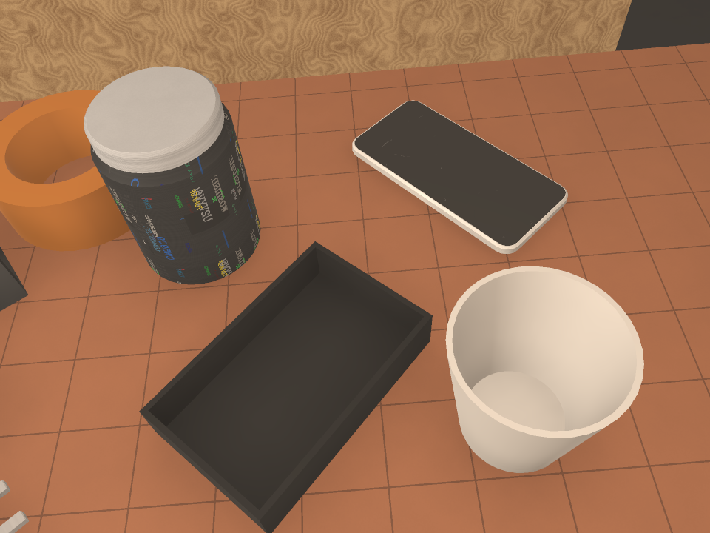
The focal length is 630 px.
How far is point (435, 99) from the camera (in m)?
0.523
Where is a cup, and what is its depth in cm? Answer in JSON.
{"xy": [539, 365], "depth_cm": 36.2}
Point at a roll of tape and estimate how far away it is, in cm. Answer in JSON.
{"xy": [35, 158], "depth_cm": 47.6}
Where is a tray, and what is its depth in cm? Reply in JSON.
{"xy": [289, 382], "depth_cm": 37.9}
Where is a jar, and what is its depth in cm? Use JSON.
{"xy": [175, 172], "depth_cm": 34.3}
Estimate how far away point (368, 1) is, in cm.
87.6
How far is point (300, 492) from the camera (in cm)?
33.7
